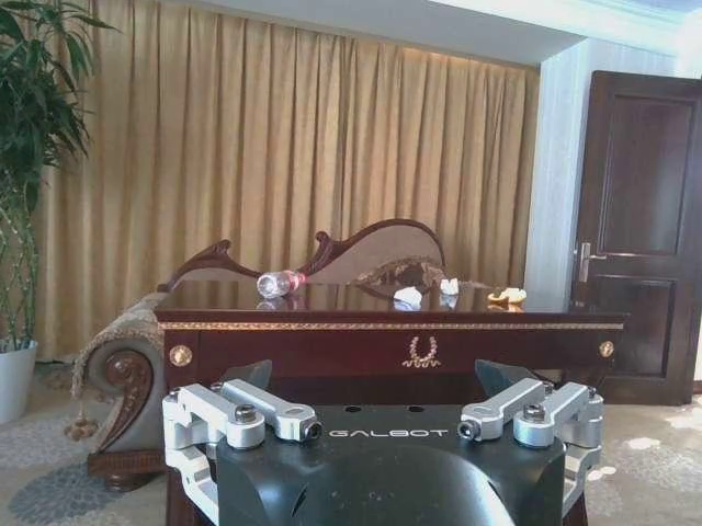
Input: Camera-to-spot at <240, 43> range? Round it.
Output: around 2.8 m
Input: How far into the scene is the spot at <151, 20>, counting from the camera? Round it.
Output: around 2.7 m
Input: How long would a straight line from the table near <384, 324> to the bottle near <280, 283> be? Round it.
Output: around 0.3 m
Input: Depth-wise, the spot at <677, 50> or the table near <384, 324>: which comes first?
Output: the table near <384, 324>
Input: Order the bottle near <280, 283> and the spot at <655, 213> by distance to the camera: which is closest?
Output: the bottle near <280, 283>
